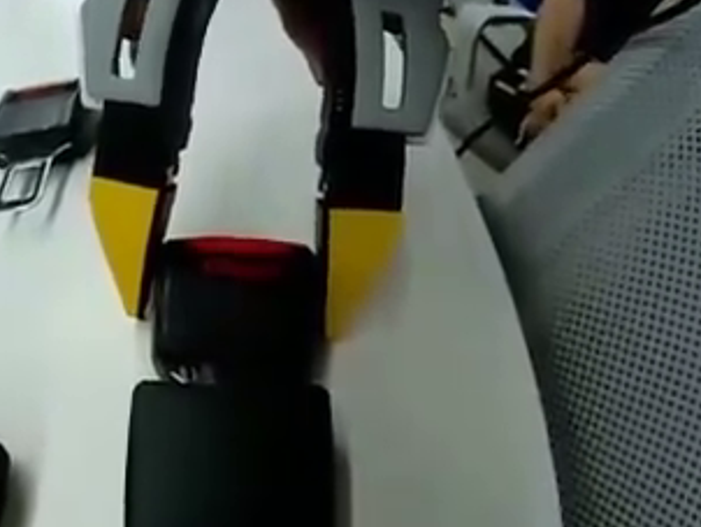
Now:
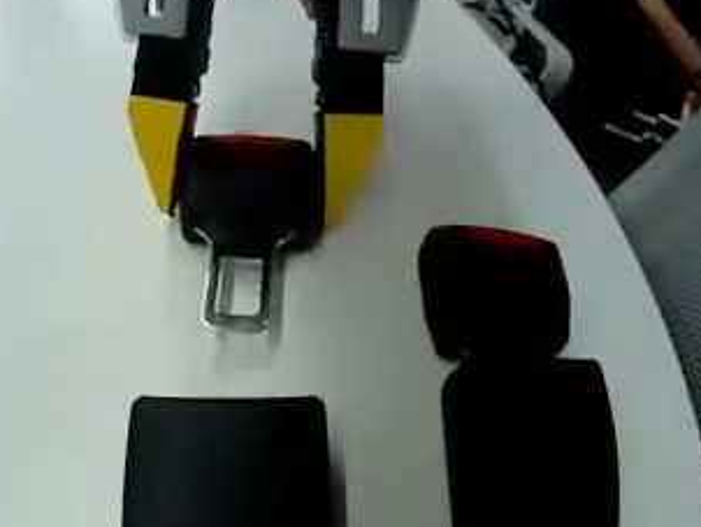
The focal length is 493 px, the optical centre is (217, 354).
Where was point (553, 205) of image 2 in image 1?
hidden
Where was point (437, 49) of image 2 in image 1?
hidden
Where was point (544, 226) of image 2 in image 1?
hidden
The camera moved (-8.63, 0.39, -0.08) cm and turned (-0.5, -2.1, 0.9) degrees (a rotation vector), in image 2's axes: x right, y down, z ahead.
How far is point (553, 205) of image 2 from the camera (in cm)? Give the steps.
In image 1: hidden, so can't triangulate
Estimated depth ≈ 20.0 cm
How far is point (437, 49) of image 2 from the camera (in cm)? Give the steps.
In image 1: hidden, so can't triangulate
Estimated depth ≈ 27.6 cm
